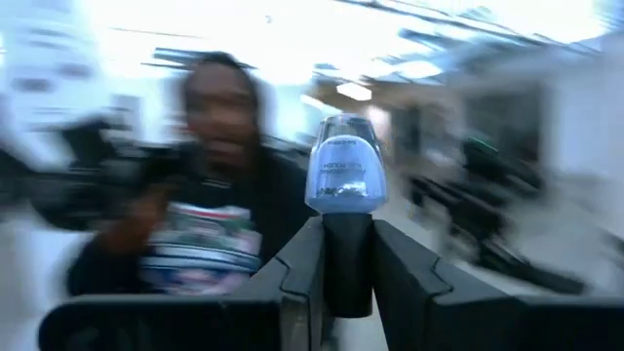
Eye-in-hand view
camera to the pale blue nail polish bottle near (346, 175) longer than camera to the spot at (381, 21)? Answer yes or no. no
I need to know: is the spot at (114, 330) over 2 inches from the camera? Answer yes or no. no
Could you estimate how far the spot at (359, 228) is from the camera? The depth is 9.3 centimeters.
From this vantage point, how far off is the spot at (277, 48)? It's roughly 273.8 centimeters from the lens.
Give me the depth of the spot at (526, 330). Somewhere near 3.6 centimeters.
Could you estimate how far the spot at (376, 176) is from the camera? The spot at (376, 176) sits about 9.5 centimeters away.
